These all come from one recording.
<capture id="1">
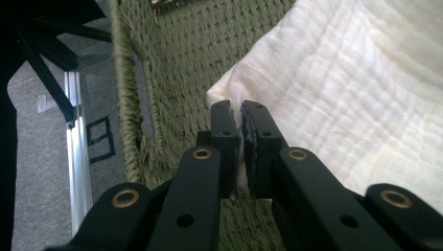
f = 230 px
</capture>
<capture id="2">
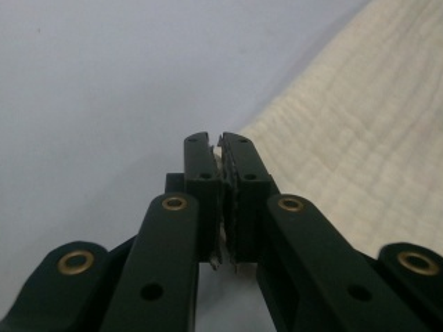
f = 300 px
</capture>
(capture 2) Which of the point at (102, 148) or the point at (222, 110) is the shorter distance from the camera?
the point at (102, 148)
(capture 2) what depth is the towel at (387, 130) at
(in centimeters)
14 cm
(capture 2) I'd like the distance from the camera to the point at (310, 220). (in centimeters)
7 cm
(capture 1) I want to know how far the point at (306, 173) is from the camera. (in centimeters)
7 cm
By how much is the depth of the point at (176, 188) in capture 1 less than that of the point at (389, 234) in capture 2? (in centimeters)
5 cm
